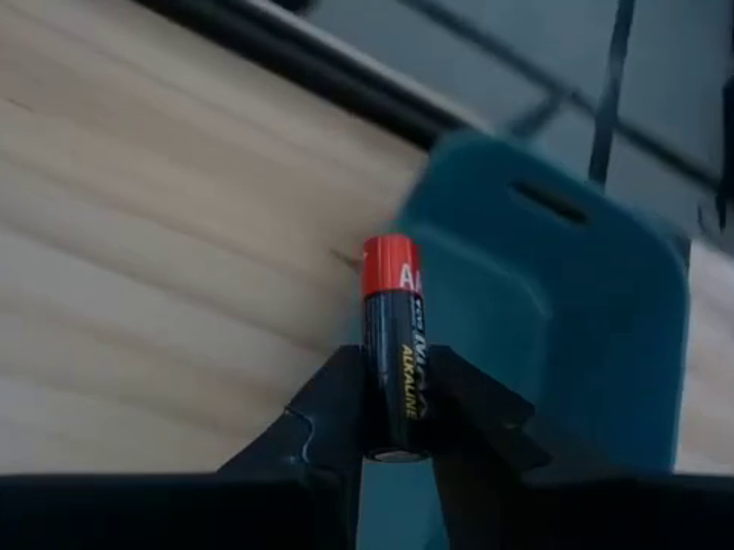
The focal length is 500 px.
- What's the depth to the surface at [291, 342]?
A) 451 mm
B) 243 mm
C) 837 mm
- B
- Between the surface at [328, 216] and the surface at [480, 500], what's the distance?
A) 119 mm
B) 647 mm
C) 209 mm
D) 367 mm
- C
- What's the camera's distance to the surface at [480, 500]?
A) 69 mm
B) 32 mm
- A
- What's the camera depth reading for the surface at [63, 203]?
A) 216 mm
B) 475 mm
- A
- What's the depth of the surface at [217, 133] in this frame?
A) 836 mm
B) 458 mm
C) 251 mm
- C
